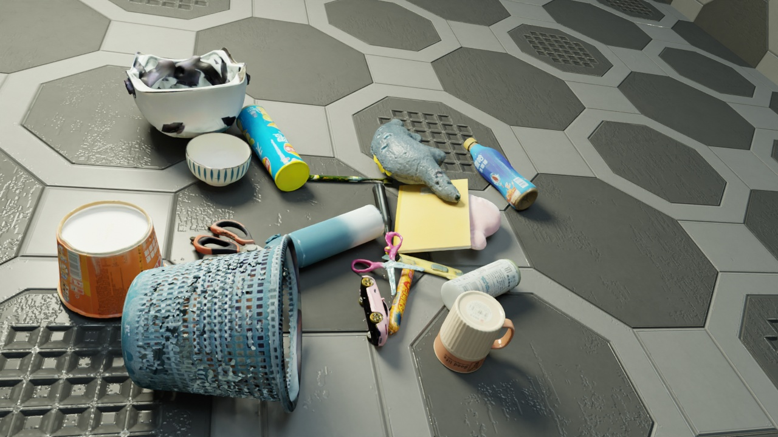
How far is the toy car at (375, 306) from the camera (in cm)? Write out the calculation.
Opposite edges: (366, 275), (382, 346)
Physical size across the line of sight ≈ 11.6 cm
Apparent size = sqrt((382 - 366)^2 + (346 - 275)^2) = 73 px
Focal length ≈ 560 px
Distance = focal length * physical size / apparent size = 560 * 11.6 / 73 = 89.0 cm
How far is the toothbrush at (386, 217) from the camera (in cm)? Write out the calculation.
Opposite edges: (380, 183), (395, 259)
Physical size across the line of sight ≈ 14.8 cm
Apparent size = sqrt((395 - 380)^2 + (259 - 183)^2) = 77 px
Distance = focal length * physical size / apparent size = 560 * 14.8 / 77 = 107.6 cm
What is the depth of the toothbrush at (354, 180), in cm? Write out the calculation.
Opposite edges: (308, 178), (390, 180)
Physical size across the line of sight ≈ 17.0 cm
Apparent size = sqrt((390 - 308)^2 + (180 - 178)^2) = 82 px
Distance = focal length * physical size / apparent size = 560 * 17.0 / 82 = 116.1 cm
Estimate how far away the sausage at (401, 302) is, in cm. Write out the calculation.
Opposite edges: (408, 269), (390, 334)
Physical size across the line of sight ≈ 11.4 cm
Apparent size = sqrt((408 - 390)^2 + (334 - 269)^2) = 67 px
Distance = focal length * physical size / apparent size = 560 * 11.4 / 67 = 95.3 cm
